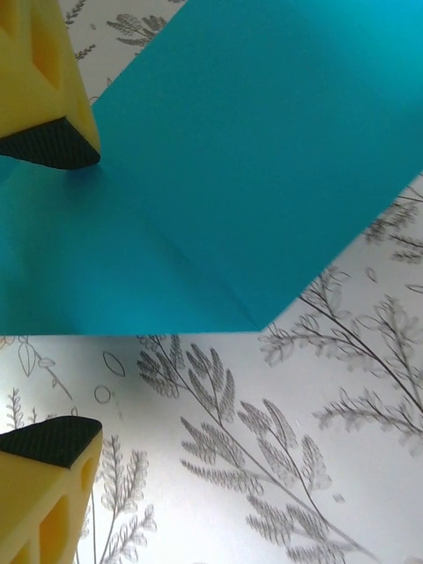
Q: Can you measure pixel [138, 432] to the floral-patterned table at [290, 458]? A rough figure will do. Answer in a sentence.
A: The segment joining pixel [138, 432] and the floral-patterned table at [290, 458] has a length of 53 mm.
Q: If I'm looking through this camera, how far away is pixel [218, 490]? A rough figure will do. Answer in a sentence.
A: Seen from the camera, pixel [218, 490] lies at a depth of 115 mm.
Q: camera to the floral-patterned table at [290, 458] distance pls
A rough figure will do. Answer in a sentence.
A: The z-distance from the camera to the floral-patterned table at [290, 458] is 116 mm.
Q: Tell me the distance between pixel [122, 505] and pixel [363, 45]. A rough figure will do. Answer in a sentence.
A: The straight-line distance between pixel [122, 505] and pixel [363, 45] is 167 mm.
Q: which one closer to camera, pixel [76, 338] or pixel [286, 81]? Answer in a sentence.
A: Of the two, pixel [76, 338] and pixel [286, 81], the one nearest the camera is pixel [286, 81].
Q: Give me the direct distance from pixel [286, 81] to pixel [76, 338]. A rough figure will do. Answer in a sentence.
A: Measured in 3D, the distance from pixel [286, 81] to pixel [76, 338] is 113 mm.
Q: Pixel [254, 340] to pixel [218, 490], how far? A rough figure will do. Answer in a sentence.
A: The estimated distance from pixel [218, 490] to pixel [254, 340] is 52 mm.
